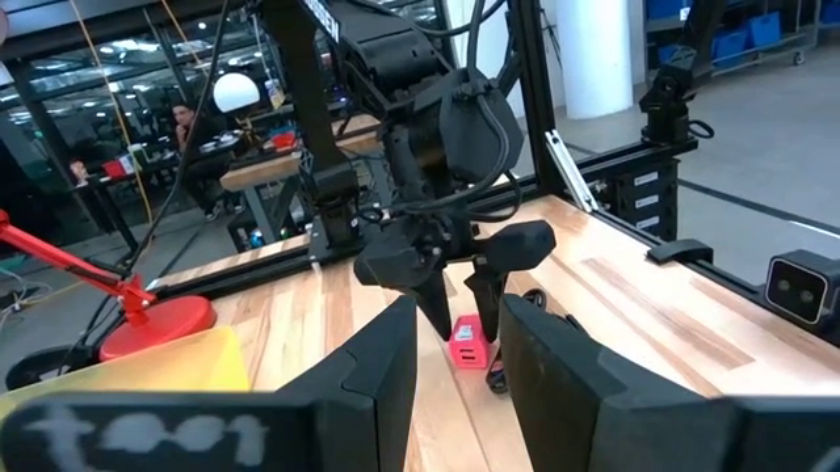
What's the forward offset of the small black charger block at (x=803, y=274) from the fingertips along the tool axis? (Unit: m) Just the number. 0.208
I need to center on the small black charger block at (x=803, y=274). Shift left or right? right
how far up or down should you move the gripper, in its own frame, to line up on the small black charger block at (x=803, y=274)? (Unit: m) 0.084 down
